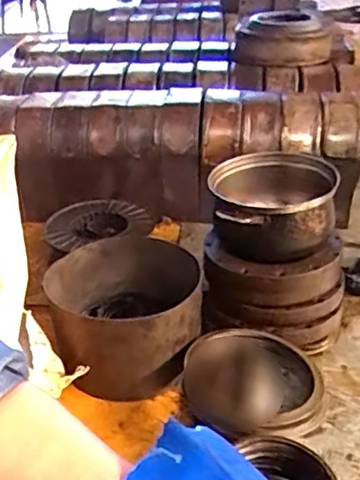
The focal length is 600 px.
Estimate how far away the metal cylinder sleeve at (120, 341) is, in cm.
104.4
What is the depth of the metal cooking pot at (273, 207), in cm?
107.5
